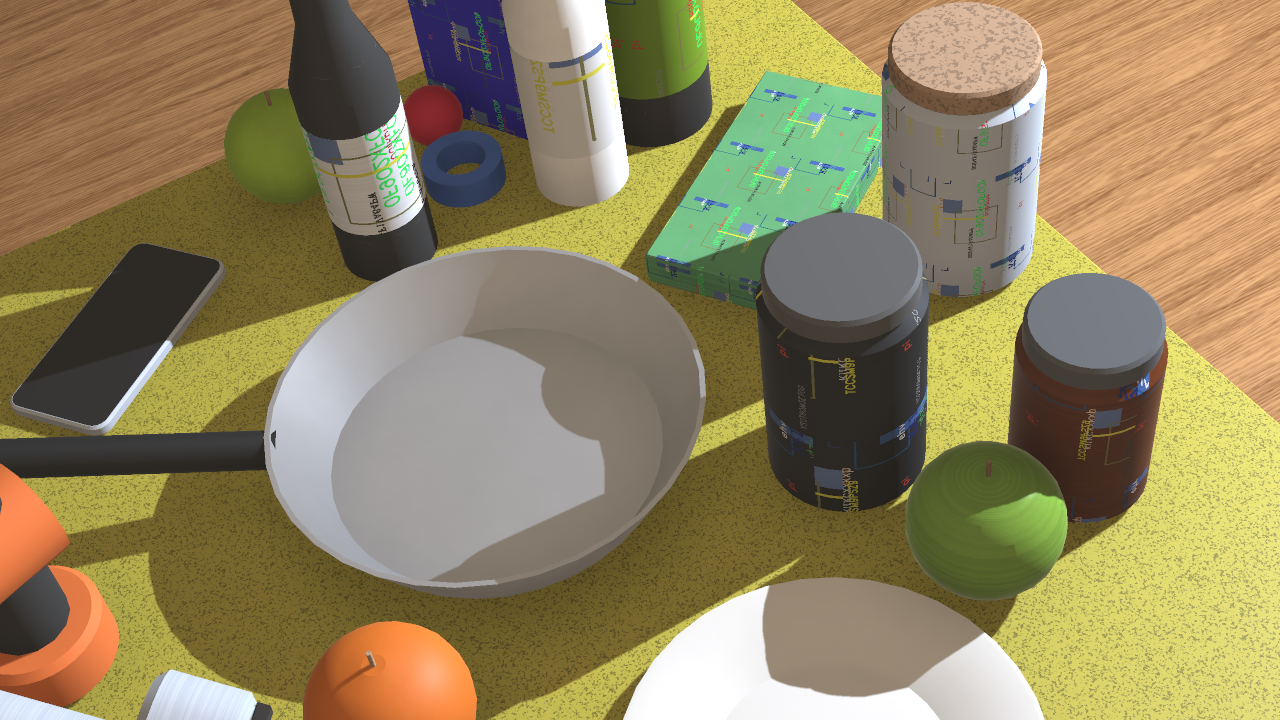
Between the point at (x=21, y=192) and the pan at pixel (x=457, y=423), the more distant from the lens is the point at (x=21, y=192).
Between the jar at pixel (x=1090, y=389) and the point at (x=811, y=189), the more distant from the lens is the point at (x=811, y=189).
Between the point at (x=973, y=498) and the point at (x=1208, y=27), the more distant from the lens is the point at (x=1208, y=27).
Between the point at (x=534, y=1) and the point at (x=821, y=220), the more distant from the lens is the point at (x=534, y=1).
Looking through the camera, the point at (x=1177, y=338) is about 997 mm away.
